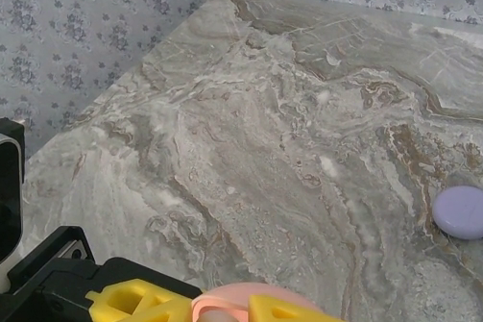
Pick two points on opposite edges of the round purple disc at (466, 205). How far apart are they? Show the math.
Physical size ≈ 4.8 cm
Endpoints: (466, 185), (466, 239)
Apparent size = 239 - 185 = 54 px
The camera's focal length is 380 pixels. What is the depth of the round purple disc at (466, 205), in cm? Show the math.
Distance from the camera = focal length * physical size / apparent size = 380 * 4.8 / 54 = 33.8 cm
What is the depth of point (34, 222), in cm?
53.0
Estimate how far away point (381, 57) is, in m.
0.481
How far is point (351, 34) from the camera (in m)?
0.526
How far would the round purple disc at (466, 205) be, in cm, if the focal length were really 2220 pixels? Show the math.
Distance from the camera = focal length * physical size / apparent size = 2220 * 4.8 / 54 = 197.3 cm
